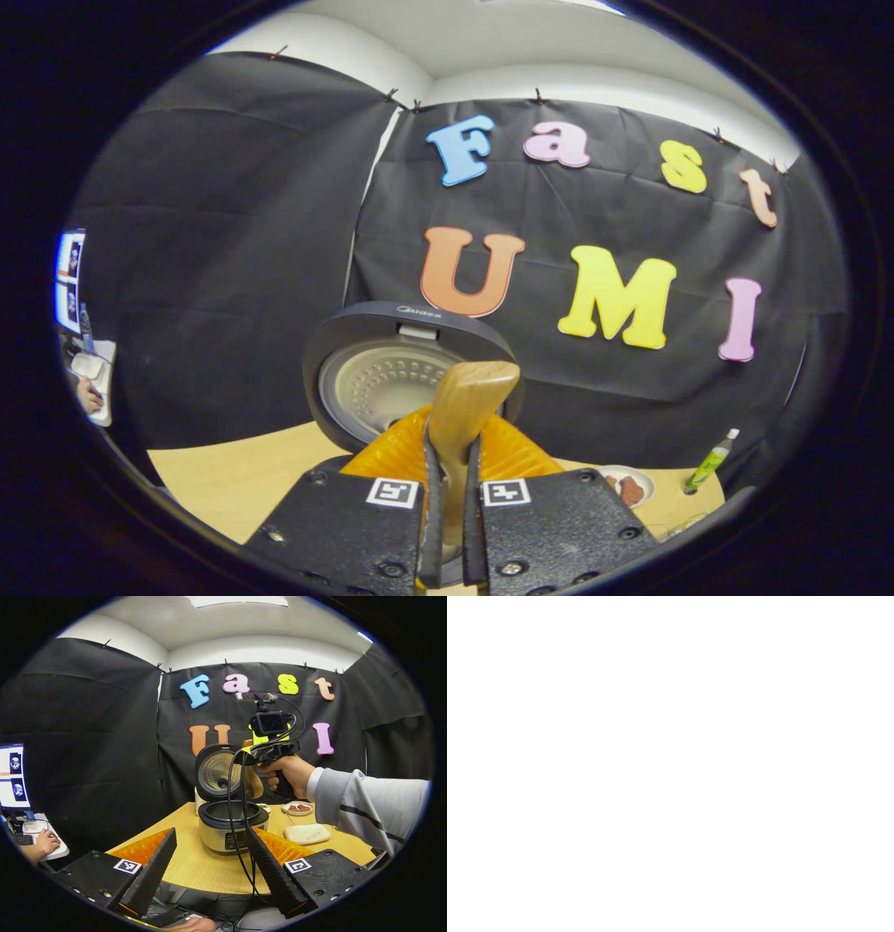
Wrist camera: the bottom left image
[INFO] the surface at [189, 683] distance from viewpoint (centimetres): 108
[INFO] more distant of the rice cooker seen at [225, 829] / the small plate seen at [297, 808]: small plate
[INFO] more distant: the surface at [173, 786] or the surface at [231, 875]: surface at [173, 786]
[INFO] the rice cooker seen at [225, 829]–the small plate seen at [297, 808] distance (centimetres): 58
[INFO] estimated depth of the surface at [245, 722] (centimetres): 107
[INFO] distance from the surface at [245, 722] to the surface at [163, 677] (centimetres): 92
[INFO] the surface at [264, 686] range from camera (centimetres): 102
